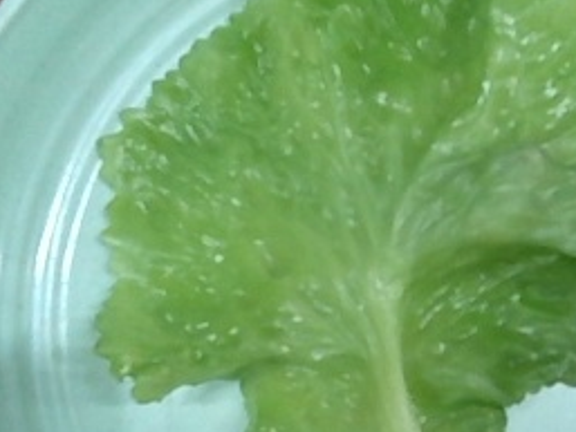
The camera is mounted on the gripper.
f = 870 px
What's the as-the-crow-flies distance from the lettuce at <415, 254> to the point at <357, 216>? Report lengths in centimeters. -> Roughly 1.3 cm.
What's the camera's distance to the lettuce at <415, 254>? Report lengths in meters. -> Roughly 0.156 m from the viewpoint.
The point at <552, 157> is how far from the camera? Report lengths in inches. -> Maybe 6.2 in.
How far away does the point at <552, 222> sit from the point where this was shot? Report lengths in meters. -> Estimated at 0.152 m.
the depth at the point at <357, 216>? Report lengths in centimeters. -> 16.1 cm.
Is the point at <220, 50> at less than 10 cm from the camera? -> Nope
